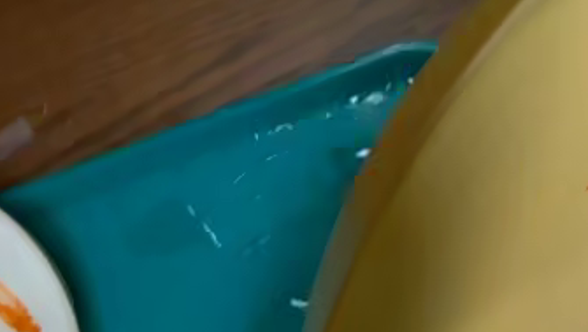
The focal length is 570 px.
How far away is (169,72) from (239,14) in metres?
0.046

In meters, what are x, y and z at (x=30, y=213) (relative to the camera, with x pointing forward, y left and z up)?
(0.297, 0.137, -0.025)

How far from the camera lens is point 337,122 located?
282mm

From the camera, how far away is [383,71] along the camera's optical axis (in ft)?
0.906

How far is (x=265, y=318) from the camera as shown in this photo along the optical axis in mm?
284

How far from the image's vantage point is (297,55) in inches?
11.24

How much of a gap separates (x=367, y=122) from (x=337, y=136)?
16mm

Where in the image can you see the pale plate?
[580,218]

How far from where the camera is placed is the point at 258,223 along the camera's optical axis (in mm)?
285

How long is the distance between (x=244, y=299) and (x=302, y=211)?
53mm

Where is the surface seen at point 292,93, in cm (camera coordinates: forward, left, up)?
(27.7, 0.1, 3.4)

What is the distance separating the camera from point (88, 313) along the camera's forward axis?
0.962 ft

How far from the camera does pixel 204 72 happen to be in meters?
0.291

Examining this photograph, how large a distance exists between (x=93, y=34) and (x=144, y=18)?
0.028 meters

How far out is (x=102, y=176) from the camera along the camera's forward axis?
0.291 metres
